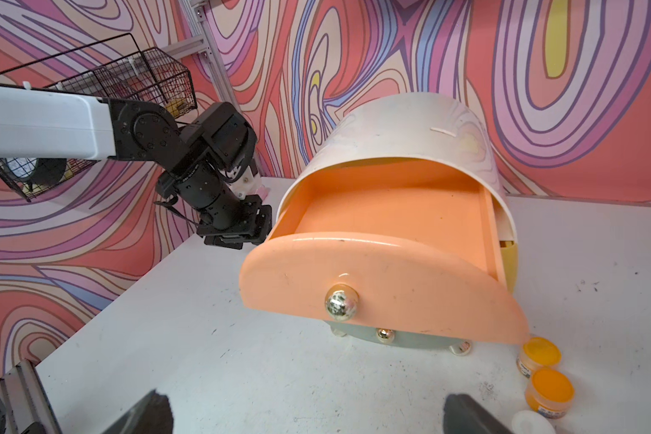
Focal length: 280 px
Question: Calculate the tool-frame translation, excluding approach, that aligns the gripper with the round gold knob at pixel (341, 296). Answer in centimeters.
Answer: right: 1.8 and down: 2.3

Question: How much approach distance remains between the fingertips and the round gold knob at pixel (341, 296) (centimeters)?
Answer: 9.4

